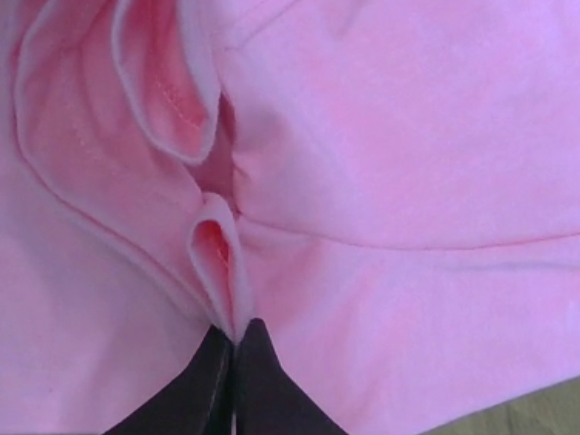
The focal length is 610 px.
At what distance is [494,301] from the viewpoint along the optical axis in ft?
0.77

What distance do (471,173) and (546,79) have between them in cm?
4.2

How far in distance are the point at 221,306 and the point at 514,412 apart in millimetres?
173

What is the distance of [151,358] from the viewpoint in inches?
8.08

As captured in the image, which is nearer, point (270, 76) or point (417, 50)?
point (270, 76)

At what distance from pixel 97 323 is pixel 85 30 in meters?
0.10

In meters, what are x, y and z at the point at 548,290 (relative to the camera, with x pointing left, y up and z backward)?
(-0.099, -0.028, -0.236)

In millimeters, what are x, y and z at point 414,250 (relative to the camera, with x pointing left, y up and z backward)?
(-44, -12, -222)

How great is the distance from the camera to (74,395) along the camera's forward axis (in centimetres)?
20.7

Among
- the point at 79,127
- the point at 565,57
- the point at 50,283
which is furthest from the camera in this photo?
the point at 565,57

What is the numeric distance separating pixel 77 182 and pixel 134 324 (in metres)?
0.05

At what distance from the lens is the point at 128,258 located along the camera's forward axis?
0.19m

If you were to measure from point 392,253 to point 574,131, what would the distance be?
8.0cm

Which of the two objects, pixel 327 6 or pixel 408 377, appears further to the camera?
pixel 408 377

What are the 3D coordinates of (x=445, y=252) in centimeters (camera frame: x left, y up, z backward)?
(-5.6, -1.3, -22.4)

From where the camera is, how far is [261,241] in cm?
20.7

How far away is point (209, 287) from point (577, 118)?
6.44 inches

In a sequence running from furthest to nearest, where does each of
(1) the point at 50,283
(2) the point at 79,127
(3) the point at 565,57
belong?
1. (3) the point at 565,57
2. (1) the point at 50,283
3. (2) the point at 79,127

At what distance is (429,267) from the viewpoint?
8.86 inches

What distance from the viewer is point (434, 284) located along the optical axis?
0.23m

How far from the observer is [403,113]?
0.22 m

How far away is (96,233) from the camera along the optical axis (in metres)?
0.18

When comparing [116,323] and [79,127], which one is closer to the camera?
[79,127]
